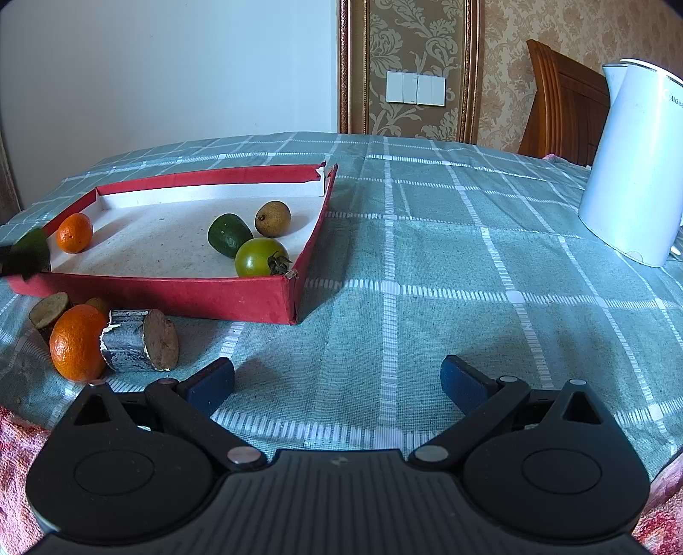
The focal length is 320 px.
The real-world distance between the point at 304,81 and the point at 593,406 is approximately 94.0 centimetres.
Taking depth into account, the point at 587,203 and the point at 125,324 are 46.7 centimetres apart.
From the lens, the point at 593,406 is about 6.2 centimetres away.
The depth of the point at 159,279 is 16.1 centimetres.
